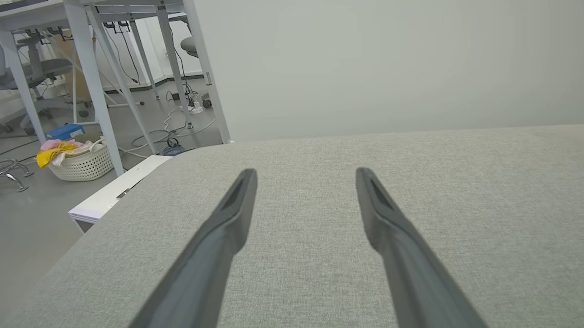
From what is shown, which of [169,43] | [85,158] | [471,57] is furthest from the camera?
[169,43]

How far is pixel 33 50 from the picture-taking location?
187.1 cm

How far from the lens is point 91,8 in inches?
41.25

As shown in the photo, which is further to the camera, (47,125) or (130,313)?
(47,125)

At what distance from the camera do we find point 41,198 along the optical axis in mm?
1188

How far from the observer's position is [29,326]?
23.0 cm

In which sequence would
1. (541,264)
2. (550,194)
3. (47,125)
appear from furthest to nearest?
(47,125)
(550,194)
(541,264)

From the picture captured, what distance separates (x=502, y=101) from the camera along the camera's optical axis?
610 millimetres

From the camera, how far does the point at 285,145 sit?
47.4 centimetres

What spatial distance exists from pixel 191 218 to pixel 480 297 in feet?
1.013

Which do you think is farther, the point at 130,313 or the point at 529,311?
the point at 130,313

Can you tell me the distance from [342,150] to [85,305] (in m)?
0.375

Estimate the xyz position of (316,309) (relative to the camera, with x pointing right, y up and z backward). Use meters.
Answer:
(0.020, -0.120, -0.205)

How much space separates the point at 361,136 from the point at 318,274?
302 millimetres

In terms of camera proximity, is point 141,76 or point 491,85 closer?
point 491,85

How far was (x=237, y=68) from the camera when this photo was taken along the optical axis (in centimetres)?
67.3

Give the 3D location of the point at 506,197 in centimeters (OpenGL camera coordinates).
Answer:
(24.1, -3.8, -27.0)

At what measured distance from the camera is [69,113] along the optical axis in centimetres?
236.0

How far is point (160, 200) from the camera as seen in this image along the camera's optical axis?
1.215ft

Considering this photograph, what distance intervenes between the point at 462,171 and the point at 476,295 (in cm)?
17.7

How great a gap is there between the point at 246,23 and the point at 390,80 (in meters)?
0.387

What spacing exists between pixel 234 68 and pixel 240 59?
1.16 inches

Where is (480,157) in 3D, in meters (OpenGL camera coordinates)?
(0.268, 0.010, -0.344)
